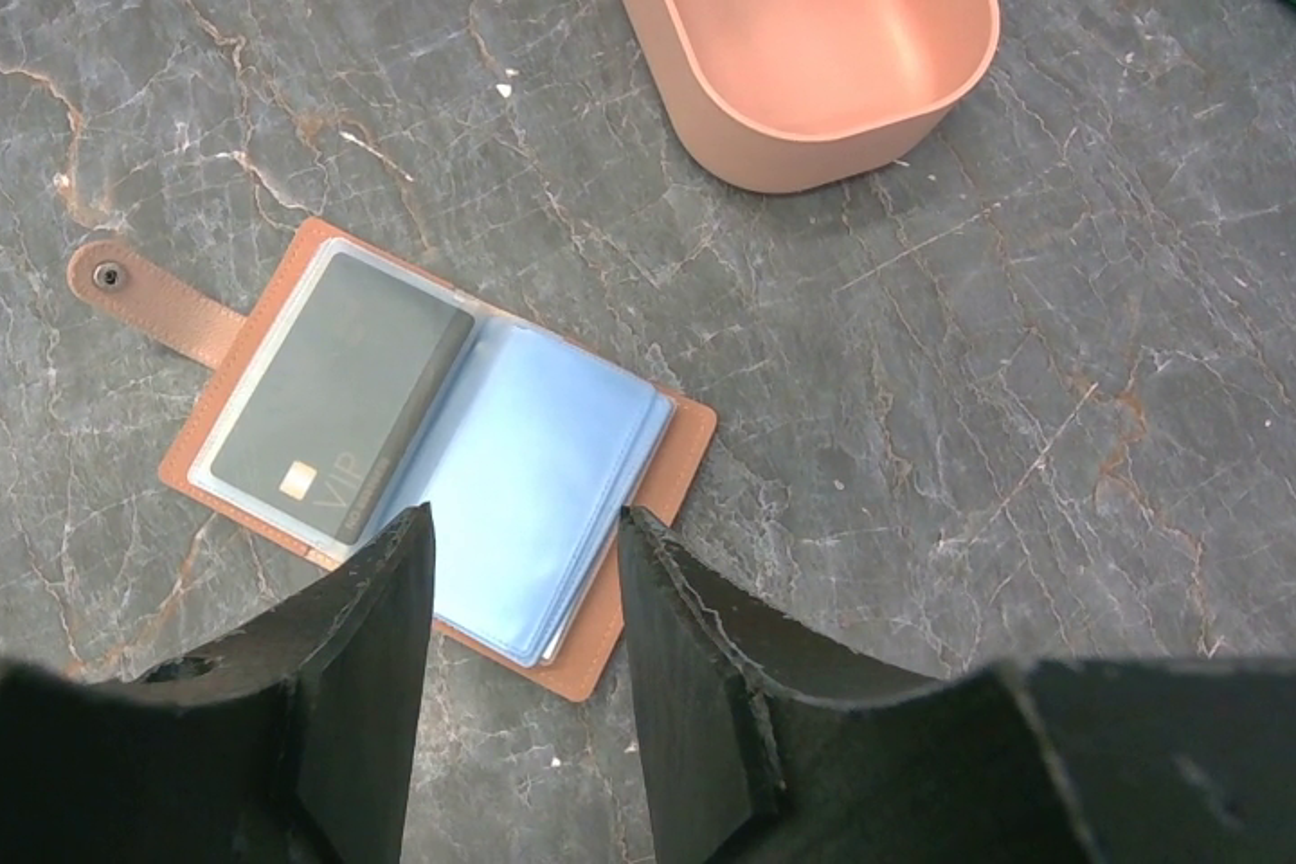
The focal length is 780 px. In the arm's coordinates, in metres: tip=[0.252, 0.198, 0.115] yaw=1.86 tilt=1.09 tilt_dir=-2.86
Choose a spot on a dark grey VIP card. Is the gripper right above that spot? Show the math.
Dark grey VIP card: at (315, 441)
Where the gripper would land: (523, 550)
Offset right in the picture ~ -0.067 m
Offset up in the picture ~ 0.035 m
Picture right, in the arm's axes = (cos(yaw), sin(yaw)) = (cos(1.86), sin(1.86)) = (-0.285, 0.958)
Picture up, in the arm's axes = (-sin(yaw), cos(yaw)) = (-0.958, -0.285)
Move = offset right * picture right + offset up * picture up = -0.067 * (-0.285, 0.958) + 0.035 * (-0.958, -0.285) = (-0.014, -0.074) m
Target = tip + move = (0.252, 0.198) + (-0.014, -0.074) = (0.238, 0.124) m
Length of the move = sqrt((-0.014)**2 + (-0.074)**2) = 0.075 m
Lined up (within 0.02 m)? 0.075 >= 0.02, so no
